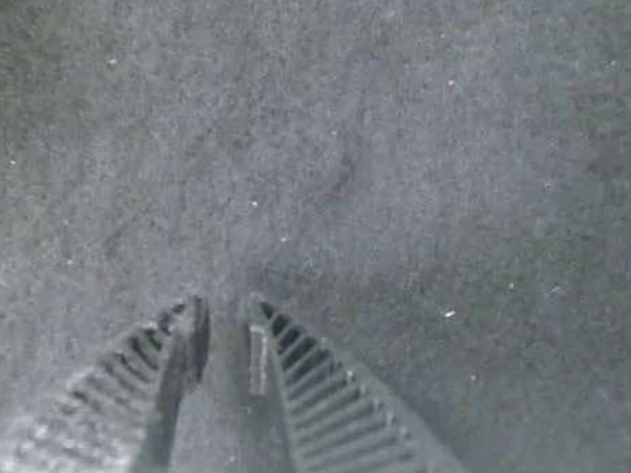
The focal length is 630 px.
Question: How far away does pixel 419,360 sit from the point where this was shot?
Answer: 153 mm

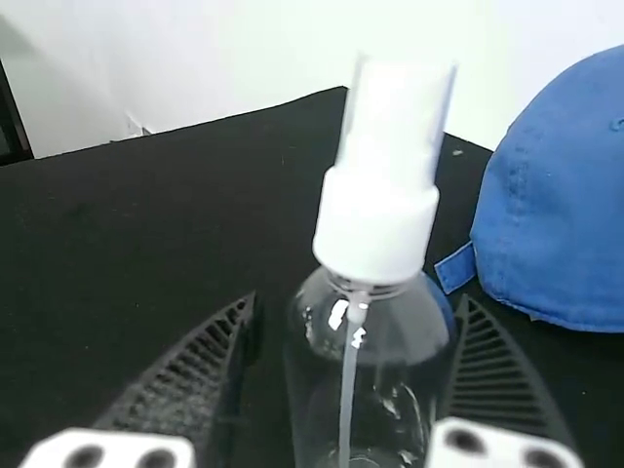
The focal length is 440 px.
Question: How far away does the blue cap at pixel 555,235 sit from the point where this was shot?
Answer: 203 mm

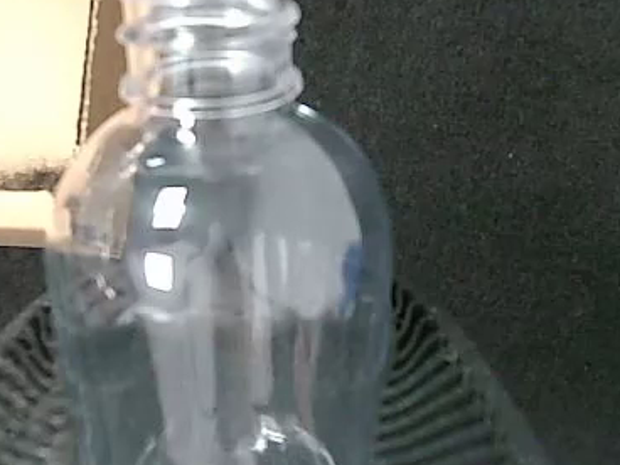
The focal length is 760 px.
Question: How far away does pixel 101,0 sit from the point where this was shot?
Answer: 139 mm

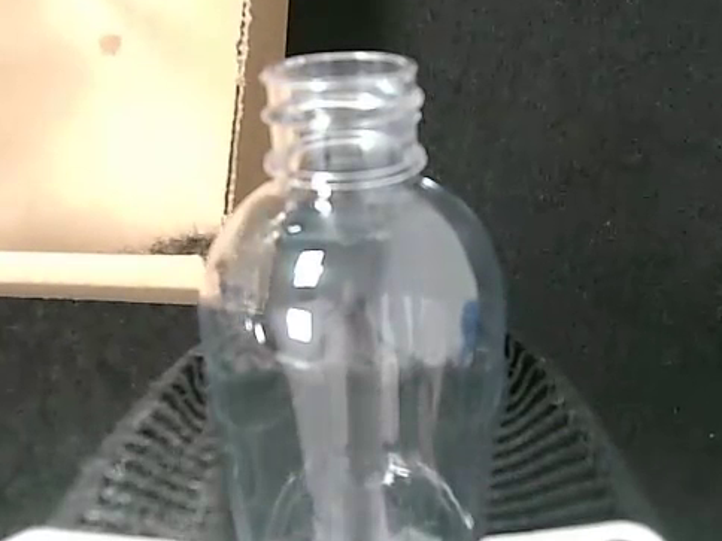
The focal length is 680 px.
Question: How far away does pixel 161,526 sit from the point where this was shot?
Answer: 107 mm

